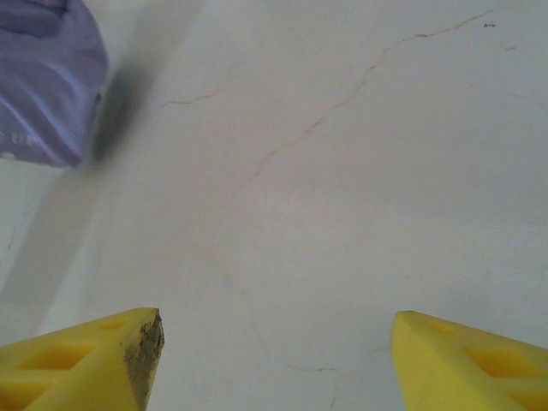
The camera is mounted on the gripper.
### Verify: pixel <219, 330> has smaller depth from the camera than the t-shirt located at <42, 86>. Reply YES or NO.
YES

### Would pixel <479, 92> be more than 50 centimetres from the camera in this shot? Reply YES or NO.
NO

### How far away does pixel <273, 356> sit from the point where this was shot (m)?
0.233 metres

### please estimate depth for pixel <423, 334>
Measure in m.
0.076 metres

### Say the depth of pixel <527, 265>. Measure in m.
0.180 metres

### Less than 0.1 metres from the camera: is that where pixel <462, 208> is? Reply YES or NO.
NO

